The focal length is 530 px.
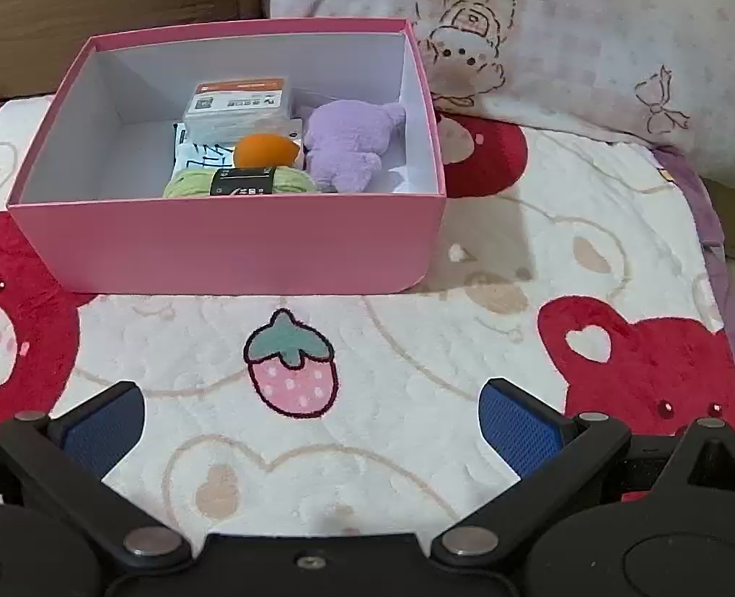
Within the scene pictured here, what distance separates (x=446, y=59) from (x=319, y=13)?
12.5cm

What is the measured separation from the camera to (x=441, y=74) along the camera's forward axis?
46.9 centimetres

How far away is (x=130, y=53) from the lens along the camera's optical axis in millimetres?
402

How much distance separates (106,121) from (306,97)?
0.188 m

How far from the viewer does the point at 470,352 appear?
1.201ft

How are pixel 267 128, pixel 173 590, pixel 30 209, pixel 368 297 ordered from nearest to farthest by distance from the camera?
1. pixel 173 590
2. pixel 30 209
3. pixel 368 297
4. pixel 267 128

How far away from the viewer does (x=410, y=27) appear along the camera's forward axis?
39.4cm

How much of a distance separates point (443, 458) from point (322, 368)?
101mm

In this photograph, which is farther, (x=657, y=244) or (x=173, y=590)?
(x=657, y=244)

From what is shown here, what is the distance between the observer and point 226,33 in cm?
40.0

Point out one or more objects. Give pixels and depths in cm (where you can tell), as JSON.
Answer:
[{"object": "black band", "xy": [241, 182]}, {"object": "clear card case", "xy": [241, 102]}, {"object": "purple plush", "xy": [349, 145], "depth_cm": 42.1}, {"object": "blue-and-white packet", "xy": [197, 152], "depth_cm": 42.8}, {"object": "pink box", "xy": [234, 242], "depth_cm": 32.7}, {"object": "orange ball", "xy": [266, 150], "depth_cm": 39.0}]

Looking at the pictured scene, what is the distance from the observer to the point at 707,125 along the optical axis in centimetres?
44.7

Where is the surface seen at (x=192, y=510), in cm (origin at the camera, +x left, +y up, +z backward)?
(10.3, -13.1, -29.6)

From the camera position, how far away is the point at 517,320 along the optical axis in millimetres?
380

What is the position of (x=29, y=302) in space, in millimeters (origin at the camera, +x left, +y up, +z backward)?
(265, -7, -364)

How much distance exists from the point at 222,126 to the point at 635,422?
1.287 feet

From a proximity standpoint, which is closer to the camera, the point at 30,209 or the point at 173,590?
the point at 173,590

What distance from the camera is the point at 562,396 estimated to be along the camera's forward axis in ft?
1.139
